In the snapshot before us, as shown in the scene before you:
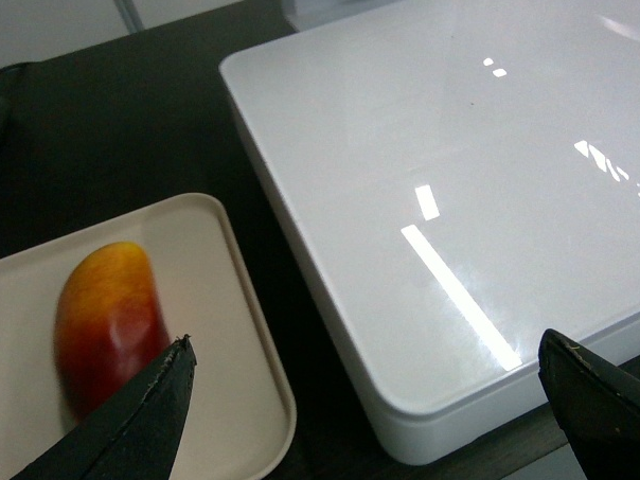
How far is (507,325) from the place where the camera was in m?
0.173

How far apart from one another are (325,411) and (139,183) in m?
0.262

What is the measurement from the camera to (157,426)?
0.268 ft

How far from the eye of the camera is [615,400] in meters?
0.074

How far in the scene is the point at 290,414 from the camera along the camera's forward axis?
23.1 cm

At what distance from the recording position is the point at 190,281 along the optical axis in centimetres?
30.2

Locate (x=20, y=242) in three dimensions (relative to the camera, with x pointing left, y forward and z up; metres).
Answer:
(0.246, 0.353, -0.002)

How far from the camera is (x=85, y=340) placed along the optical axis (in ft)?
0.737

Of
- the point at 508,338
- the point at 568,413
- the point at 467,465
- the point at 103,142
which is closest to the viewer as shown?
the point at 568,413

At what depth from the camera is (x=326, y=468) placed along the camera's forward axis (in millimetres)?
220

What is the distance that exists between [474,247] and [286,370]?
132 millimetres

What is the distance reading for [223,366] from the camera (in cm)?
25.9

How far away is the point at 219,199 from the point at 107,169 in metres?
0.130

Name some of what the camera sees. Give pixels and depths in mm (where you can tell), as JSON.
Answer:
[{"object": "dark red mango", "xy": [108, 324], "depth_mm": 229}, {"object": "scale", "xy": [433, 191]}, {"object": "matt beige tray", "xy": [236, 339], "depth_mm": 269}]

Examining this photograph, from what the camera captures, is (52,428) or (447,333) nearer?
(447,333)

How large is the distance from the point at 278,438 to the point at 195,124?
31.3cm

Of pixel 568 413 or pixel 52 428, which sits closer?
pixel 568 413

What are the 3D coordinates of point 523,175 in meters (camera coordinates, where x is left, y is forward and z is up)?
(-0.107, 0.223, 0.034)
